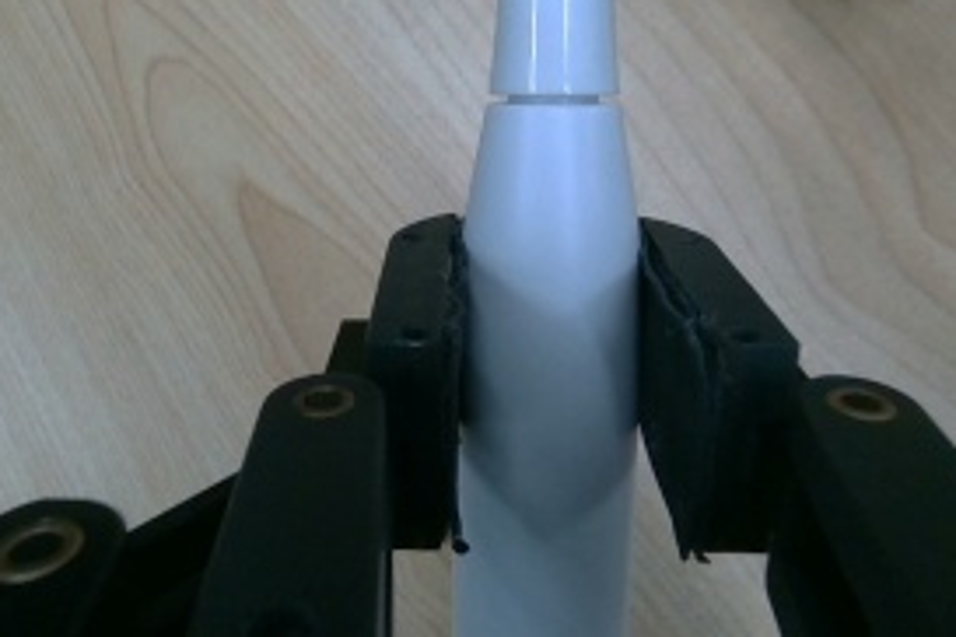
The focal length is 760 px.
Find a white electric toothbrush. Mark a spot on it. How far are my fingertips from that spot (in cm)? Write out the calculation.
Where the fingertips would meet: at (538, 275), depth ≈ 11.2 cm
White electric toothbrush: at (548, 222), depth ≈ 9.0 cm
Ahead = object depth − fingertip depth = 9.0 − 11.2 = -2.2 cm
Right of the fingertips ≈ -0.1 cm
Down from the fingertips ≈ -0.8 cm
Distance = √(ahead² + right² + down²) = √((-2.2)² + (-0.1)² + (-0.8)²) = 2.3 cm
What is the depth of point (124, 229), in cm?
18.5
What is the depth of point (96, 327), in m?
0.181
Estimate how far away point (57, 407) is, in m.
0.178
